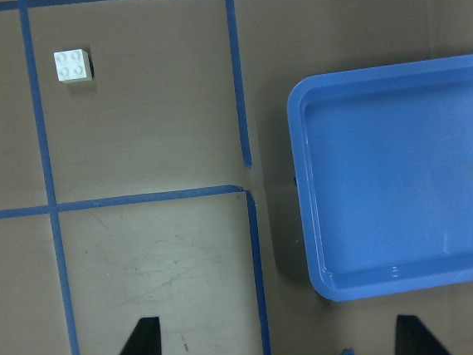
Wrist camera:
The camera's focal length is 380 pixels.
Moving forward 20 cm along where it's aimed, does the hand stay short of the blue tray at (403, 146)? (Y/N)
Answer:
Y
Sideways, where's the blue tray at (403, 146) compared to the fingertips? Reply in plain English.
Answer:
Compared with the fingertips, the blue tray at (403, 146) sits off to the side by 17.6 cm to the right.
